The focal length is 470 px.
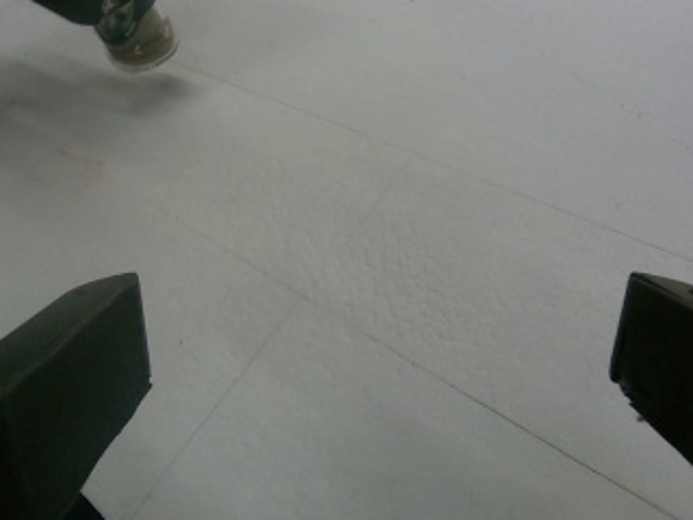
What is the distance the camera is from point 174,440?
0.177 metres

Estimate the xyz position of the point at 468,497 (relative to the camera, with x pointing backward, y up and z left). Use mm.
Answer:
(-155, -78, -40)

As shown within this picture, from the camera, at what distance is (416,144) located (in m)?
0.239

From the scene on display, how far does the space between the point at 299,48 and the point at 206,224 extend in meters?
0.137

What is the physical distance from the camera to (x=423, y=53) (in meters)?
0.275

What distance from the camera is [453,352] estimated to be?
0.594ft

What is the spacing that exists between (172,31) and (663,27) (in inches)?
10.72

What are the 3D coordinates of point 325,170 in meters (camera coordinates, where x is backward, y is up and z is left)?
(-0.238, 0.045, 0.011)

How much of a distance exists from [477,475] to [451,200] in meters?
0.116

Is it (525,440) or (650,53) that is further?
(650,53)

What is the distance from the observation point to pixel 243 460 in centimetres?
17.0

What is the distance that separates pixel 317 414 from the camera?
0.575ft

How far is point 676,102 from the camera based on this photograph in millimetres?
231

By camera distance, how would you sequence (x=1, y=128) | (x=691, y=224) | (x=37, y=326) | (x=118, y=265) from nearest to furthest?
(x=37, y=326) → (x=691, y=224) → (x=118, y=265) → (x=1, y=128)

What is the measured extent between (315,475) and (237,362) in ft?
0.178

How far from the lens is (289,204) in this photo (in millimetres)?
230

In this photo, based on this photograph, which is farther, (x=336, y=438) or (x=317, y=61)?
(x=317, y=61)

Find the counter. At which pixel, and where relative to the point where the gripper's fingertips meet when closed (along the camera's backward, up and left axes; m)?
[438,217], offset (-0.102, 0.026, -0.035)
